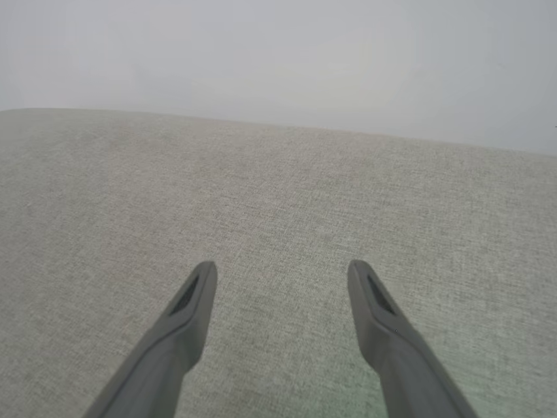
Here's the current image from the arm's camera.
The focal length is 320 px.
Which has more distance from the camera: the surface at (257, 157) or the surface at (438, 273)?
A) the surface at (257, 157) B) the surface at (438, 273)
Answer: A
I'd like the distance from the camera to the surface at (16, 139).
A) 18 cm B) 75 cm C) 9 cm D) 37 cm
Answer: D
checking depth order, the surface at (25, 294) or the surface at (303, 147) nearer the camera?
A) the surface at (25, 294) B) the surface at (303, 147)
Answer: A
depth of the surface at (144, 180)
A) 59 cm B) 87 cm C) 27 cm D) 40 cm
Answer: C
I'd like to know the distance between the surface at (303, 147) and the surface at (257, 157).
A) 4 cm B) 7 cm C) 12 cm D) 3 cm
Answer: A
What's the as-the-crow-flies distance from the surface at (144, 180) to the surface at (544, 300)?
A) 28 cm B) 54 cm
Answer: A
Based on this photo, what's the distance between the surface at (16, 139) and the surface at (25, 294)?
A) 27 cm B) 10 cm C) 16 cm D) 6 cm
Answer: A
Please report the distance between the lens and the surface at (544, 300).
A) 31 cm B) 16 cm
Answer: B
